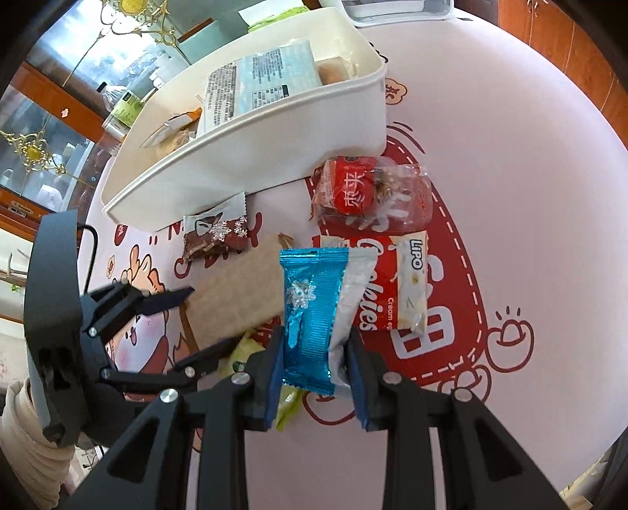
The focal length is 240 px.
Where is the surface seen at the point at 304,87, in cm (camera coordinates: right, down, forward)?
(-0.8, -14.7, 15.2)

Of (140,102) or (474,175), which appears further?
(140,102)

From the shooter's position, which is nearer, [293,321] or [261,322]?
[293,321]

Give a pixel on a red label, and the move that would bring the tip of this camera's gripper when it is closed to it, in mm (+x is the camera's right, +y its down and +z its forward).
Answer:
[365,188], offset (31, -89, 16)

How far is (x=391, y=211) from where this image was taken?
151 millimetres

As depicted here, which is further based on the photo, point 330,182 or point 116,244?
point 116,244

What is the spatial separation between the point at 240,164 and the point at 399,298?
147 millimetres

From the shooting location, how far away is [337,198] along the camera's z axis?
0.155 meters

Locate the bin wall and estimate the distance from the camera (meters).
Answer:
(275, 149), 0.153 meters

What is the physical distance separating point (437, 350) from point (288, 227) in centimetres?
14.4

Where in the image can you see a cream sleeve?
[24, 432]

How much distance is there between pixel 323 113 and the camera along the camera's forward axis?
12.2 centimetres

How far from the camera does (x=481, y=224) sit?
141mm

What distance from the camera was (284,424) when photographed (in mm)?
149

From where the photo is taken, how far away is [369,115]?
12.6 cm

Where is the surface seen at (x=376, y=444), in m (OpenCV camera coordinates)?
(0.042, 0.119, 0.128)

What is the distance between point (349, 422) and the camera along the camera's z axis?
5.47 inches

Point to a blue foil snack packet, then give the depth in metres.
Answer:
(310, 314), 0.102 metres

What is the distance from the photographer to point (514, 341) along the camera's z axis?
115mm

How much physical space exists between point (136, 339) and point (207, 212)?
0.184 metres

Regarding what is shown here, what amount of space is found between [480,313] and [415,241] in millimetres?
67
